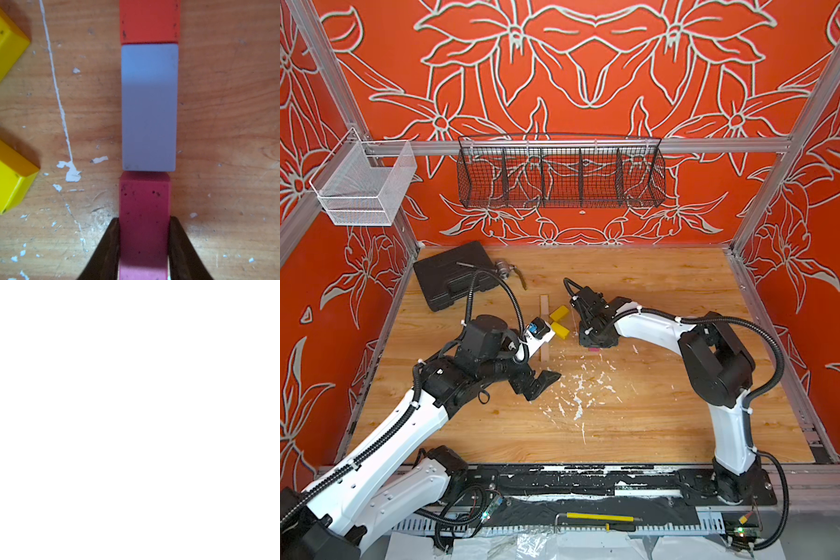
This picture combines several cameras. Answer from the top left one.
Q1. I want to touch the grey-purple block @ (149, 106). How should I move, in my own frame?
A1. I'd say 0.001 m to the right, 0.065 m up and 0.015 m forward.

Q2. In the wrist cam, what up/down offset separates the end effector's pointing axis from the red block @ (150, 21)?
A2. It's 0.100 m up.

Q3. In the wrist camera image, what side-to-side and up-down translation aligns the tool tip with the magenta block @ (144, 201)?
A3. Move the gripper 0.001 m to the left and 0.023 m up.

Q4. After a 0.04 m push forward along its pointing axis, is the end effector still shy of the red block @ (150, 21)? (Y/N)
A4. N

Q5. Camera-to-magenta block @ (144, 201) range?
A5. Around 0.082 m.

